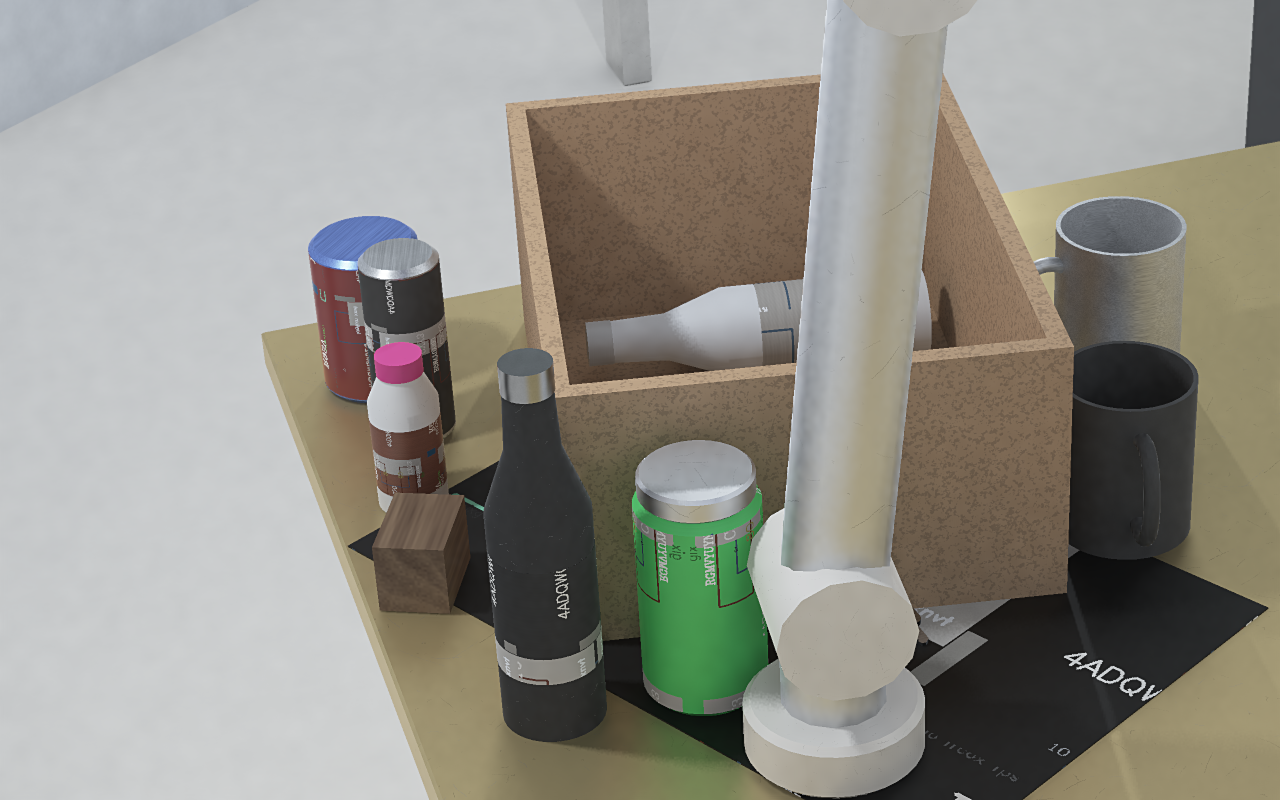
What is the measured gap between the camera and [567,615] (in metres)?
1.553

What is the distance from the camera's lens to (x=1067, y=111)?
4.310m

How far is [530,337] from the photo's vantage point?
6.149ft

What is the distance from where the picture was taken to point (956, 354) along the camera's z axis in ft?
5.259

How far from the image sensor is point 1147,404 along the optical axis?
1.749 metres

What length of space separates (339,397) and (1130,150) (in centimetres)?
246.0

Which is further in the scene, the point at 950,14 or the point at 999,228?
the point at 999,228

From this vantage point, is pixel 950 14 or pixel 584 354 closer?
pixel 950 14

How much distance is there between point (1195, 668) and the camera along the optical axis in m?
1.621

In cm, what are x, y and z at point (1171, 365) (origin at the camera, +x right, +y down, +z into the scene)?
(32.5, -2.1, 172.3)

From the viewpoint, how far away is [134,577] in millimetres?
3349

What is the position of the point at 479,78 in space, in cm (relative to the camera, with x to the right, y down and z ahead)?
(-25.8, -51.7, 453.2)

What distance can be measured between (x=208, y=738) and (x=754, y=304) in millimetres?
1367

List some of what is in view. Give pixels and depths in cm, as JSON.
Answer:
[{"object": "block", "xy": [421, 553], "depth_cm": 168.6}, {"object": "jar", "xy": [698, 576], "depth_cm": 154.9}]

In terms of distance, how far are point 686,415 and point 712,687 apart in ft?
0.506

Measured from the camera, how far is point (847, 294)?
140.1cm

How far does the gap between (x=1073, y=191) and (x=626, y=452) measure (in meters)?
0.660
